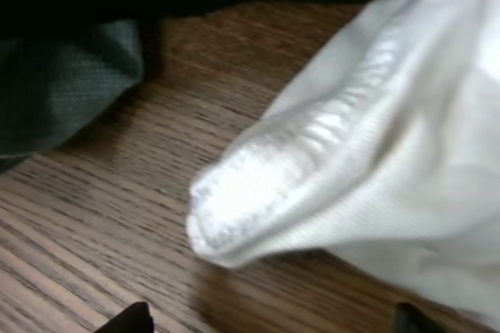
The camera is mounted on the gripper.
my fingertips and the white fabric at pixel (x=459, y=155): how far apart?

5.5 cm

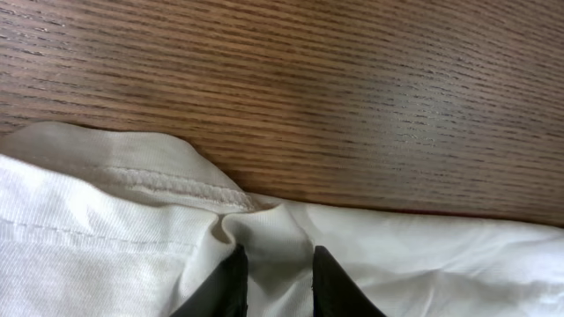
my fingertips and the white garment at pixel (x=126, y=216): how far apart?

5.1 cm

